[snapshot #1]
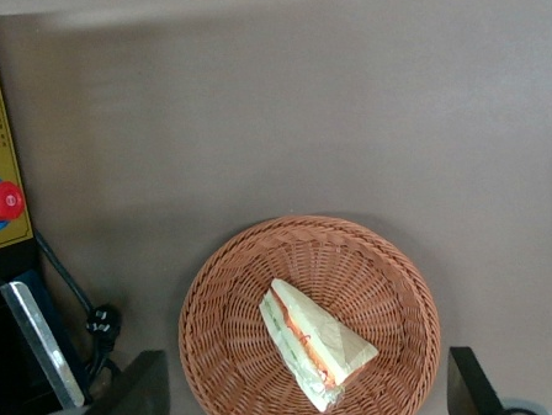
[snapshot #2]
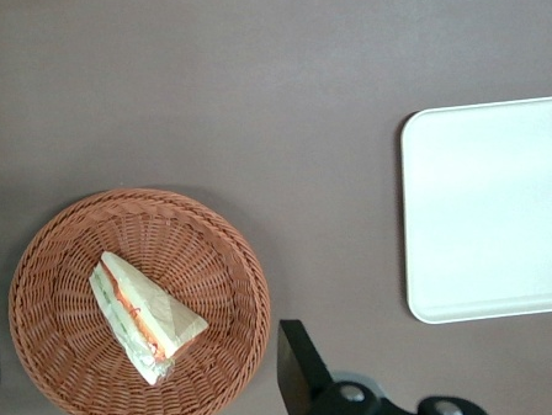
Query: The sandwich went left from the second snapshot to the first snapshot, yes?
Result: no
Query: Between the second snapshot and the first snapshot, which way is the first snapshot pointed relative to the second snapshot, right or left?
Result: left
